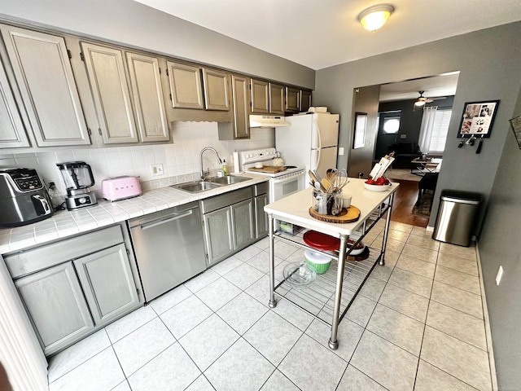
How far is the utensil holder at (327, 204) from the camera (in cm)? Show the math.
Endpoints: (312, 204), (342, 203)
Actual size ~ 19.6 cm
Apparent size = sqrt((342 - 312)**2 + (204 - 203)**2) = 30 px
Focal length ~ 210 px
Depth = focal length * actual size / apparent size = 210 * 19.6 / 30 = 137.2 cm
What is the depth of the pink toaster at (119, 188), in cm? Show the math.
Endpoints: (101, 191), (140, 184)
Actual size ~ 35.0 cm
Apparent size = sqrt((140 - 101)**2 + (191 - 184)**2) = 40 px
Depth = focal length * actual size / apparent size = 210 * 35.0 / 40 = 183.8 cm
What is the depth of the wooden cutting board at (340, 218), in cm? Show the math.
Endpoints: (309, 214), (360, 212)
Actual size ~ 32.6 cm
Apparent size = sqrt((360 - 309)**2 + (214 - 212)**2) = 51 px
Depth = focal length * actual size / apparent size = 210 * 32.6 / 51 = 134.2 cm
